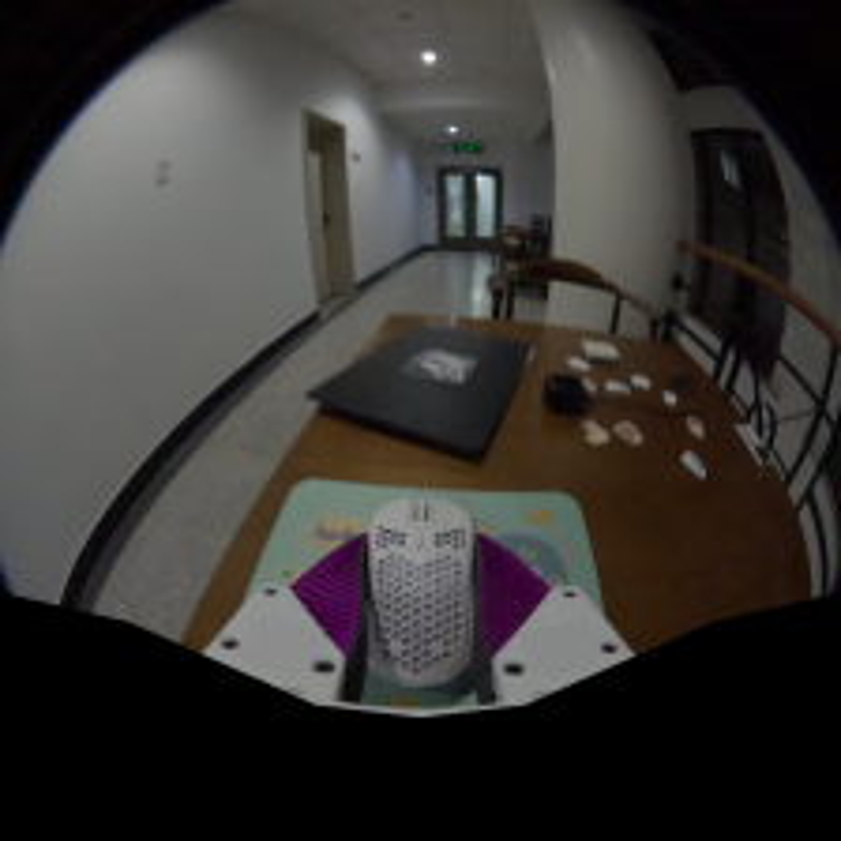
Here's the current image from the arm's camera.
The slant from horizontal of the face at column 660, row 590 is 0°.
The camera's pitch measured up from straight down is 54°.
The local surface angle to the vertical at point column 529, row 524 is 90°.
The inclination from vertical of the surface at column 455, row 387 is 88°.
